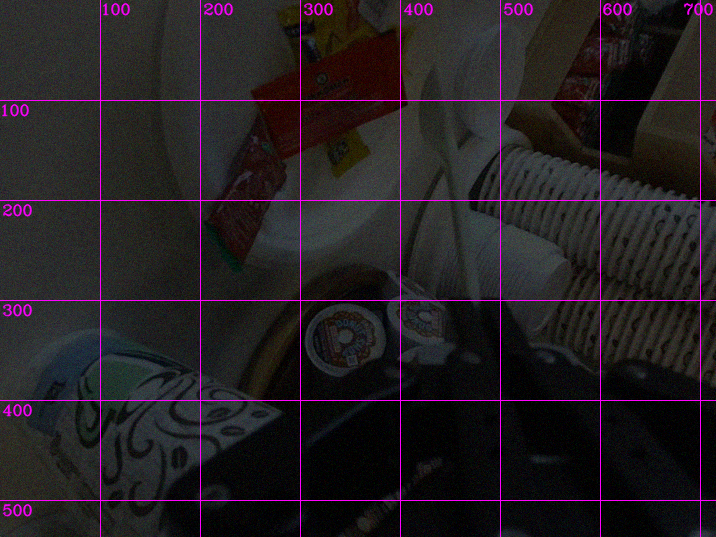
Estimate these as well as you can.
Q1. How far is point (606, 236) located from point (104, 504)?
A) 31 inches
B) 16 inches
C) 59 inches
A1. B) 16 inches

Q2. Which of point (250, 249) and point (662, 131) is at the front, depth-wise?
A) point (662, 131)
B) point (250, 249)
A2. B) point (250, 249)

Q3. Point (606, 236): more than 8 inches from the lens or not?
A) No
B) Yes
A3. B) Yes

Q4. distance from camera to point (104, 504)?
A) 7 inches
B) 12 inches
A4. A) 7 inches

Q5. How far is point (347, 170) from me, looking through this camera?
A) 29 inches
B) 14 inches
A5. B) 14 inches

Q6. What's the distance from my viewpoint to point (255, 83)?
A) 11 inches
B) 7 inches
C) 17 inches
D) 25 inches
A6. A) 11 inches

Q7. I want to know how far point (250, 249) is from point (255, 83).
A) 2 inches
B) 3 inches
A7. B) 3 inches

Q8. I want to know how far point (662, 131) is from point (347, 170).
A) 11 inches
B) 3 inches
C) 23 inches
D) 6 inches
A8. A) 11 inches

